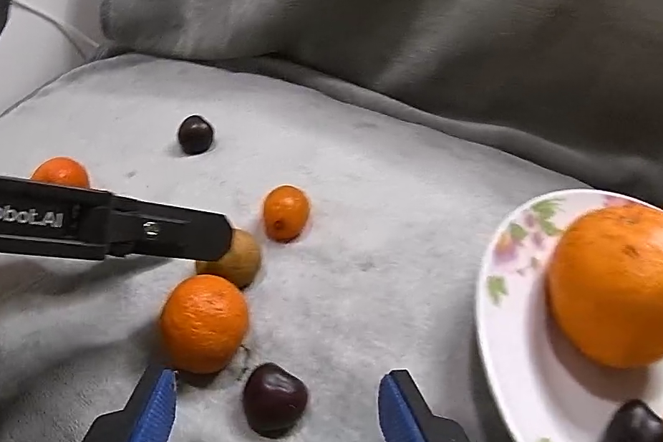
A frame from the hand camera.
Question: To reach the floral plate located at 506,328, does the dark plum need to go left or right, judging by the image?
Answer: Right.

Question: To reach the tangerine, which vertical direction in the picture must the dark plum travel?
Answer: Up.

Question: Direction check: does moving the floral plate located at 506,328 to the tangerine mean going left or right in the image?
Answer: Left.

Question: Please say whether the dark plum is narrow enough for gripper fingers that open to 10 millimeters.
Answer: No.

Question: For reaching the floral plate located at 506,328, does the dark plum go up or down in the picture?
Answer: Up.

